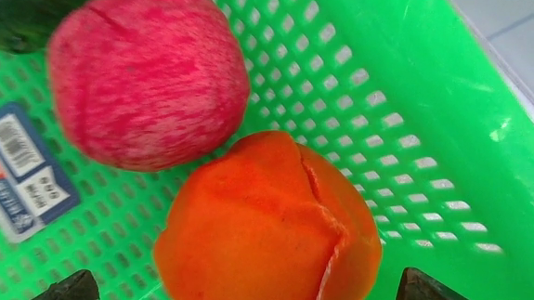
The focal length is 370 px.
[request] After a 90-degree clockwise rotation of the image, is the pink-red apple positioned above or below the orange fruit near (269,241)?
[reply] Above.
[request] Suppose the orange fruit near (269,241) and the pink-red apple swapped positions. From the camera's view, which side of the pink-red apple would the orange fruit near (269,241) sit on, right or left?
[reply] Left.
